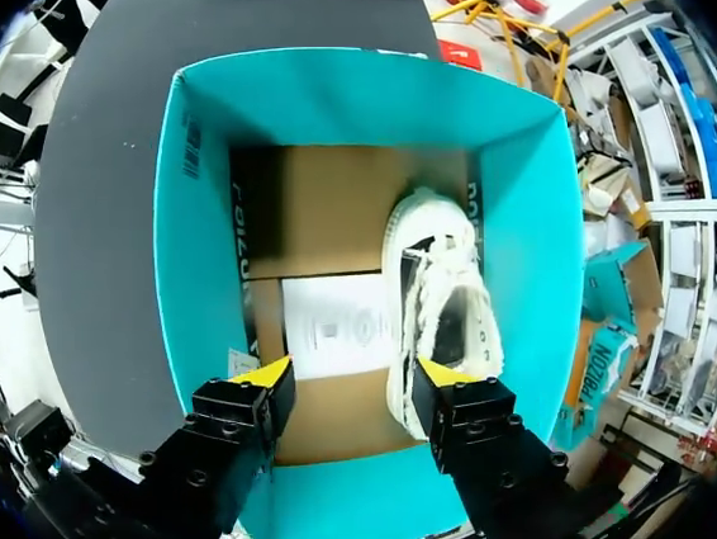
<question>Tell me how far into the scene the spot at x=226, y=425 sits, measured from the camera. Use cm.</question>
<answer>That's 6.4 cm.</answer>
<question>distance camera the spot at x=379, y=247
Use cm.</question>
<answer>About 28.2 cm from the camera.</answer>
<question>What's the z-distance of the teal shoebox located at x=196, y=284 from the camera in cm?</question>
<answer>14.5 cm from the camera.</answer>
<question>The spot at x=532, y=207 and the spot at x=545, y=89: how much farther off is the second one in cm?</question>
<answer>Around 90.3 cm deeper.</answer>
<question>Say the depth of the shoe located at x=437, y=301. Use cm.</question>
<answer>I'd say 20.9 cm.</answer>
<question>Kindly provide the distance between the shoe located at x=437, y=301 and the teal shoebox located at x=196, y=284. Use cm.</question>
<answer>Just about 17.7 cm.</answer>
